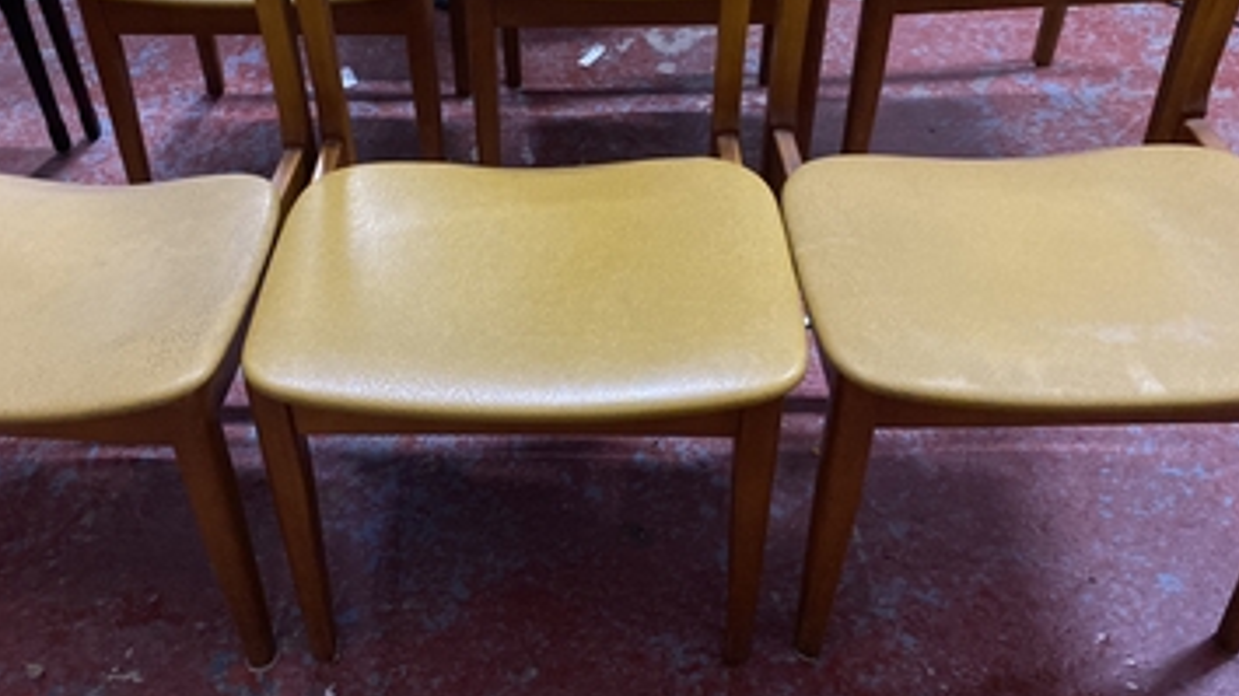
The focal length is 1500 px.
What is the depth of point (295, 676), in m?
1.49
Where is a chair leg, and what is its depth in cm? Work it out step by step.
Location: (299, 519)
Endpoints: (257, 389), (330, 659)
Size in pixels = √((330 − 257)² + (659 − 389)²) = 280 px
Real size ≈ 25.3 cm
Depth = focal length × real size ÷ size in pixels = 1500 × 25.3 ÷ 280 = 135.5 cm
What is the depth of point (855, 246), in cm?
133.1
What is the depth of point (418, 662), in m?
1.50
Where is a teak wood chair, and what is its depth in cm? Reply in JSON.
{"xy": [526, 239], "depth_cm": 137.4}
